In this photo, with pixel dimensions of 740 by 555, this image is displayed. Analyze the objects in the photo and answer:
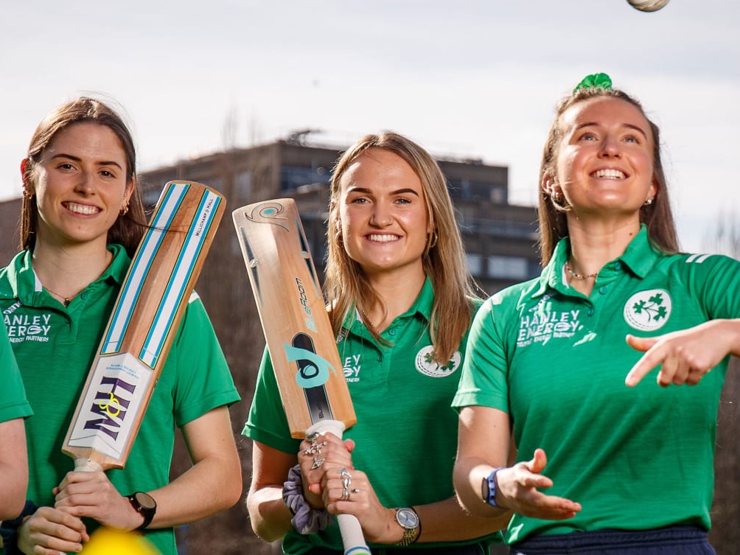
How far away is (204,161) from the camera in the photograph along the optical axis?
89.3ft

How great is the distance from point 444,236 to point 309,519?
0.98 meters

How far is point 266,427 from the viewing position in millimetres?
3882

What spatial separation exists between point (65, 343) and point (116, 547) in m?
2.41

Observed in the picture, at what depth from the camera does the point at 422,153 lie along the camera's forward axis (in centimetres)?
399

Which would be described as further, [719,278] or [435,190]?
[435,190]

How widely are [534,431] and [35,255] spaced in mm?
1519

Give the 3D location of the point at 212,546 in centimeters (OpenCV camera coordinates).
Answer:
(-268, 459, 2370)

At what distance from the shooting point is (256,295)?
12.9 feet

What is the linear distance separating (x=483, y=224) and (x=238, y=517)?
1374 inches

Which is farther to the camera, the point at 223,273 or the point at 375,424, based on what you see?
the point at 223,273

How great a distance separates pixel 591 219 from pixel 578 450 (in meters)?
0.60

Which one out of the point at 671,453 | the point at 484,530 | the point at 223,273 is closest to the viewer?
the point at 671,453

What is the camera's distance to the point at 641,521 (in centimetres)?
299

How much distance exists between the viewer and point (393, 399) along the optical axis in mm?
3750

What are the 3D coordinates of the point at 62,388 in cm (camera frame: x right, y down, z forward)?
(-79, 28, 355)

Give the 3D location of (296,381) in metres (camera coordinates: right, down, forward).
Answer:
(-0.19, 0.27, 3.62)

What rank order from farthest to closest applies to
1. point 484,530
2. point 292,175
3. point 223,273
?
point 292,175
point 223,273
point 484,530

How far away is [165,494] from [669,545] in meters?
1.24

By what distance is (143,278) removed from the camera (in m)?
3.67

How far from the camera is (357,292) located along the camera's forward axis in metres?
3.97

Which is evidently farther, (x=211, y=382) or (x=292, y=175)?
(x=292, y=175)

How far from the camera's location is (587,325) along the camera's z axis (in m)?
3.17
